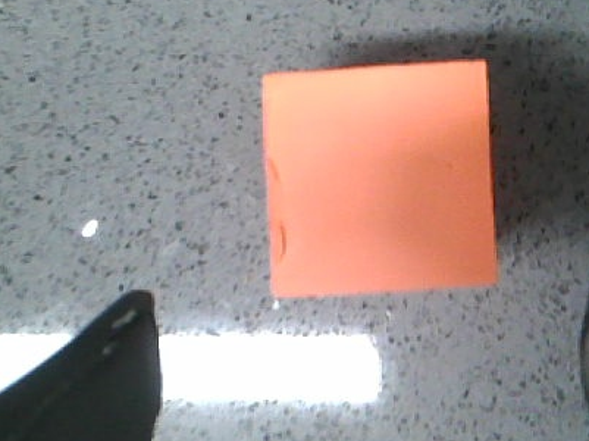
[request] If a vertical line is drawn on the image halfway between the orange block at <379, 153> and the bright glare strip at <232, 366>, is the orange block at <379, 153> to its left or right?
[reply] Right.
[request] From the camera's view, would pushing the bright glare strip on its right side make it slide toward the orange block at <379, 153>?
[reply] No.
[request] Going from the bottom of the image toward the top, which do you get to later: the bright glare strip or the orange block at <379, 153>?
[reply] The orange block.
